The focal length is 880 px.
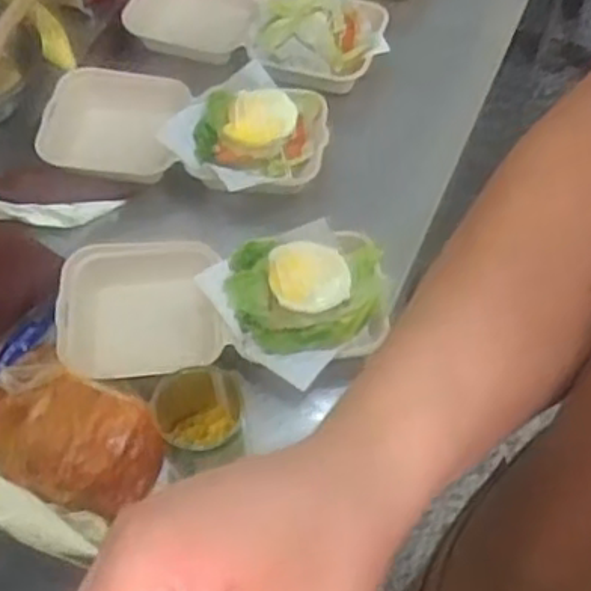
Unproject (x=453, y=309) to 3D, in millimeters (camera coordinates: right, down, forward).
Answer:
(63, 6, 350)

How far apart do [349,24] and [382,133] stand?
0.133 metres

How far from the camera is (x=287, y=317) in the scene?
2.637 ft

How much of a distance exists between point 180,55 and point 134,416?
51.4 cm

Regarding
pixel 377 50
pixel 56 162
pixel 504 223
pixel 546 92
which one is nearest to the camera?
pixel 504 223

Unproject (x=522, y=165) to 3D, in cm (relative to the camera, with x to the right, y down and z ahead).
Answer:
(10.3, -5.9, 39.9)

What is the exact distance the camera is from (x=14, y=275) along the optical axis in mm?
873

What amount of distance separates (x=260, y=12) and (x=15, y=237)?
414 mm

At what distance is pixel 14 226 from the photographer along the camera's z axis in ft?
2.964

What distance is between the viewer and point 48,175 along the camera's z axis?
3.130 ft

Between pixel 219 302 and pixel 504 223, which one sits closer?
pixel 504 223

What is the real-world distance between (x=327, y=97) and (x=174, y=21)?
0.215 metres

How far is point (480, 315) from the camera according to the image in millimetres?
347

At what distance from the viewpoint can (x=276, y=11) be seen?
1.067 metres

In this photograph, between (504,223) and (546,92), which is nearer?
(504,223)

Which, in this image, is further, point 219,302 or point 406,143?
point 406,143

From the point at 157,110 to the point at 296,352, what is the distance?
39.9 cm

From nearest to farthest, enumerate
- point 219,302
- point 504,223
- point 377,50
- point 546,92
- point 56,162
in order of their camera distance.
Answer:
point 504,223 → point 219,302 → point 56,162 → point 377,50 → point 546,92

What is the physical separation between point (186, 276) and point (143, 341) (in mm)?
81

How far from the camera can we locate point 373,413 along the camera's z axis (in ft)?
1.057

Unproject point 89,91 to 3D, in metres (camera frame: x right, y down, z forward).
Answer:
(-0.237, -0.235, 1.022)

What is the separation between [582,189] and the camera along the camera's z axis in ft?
1.232

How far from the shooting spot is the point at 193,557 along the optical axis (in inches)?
10.59
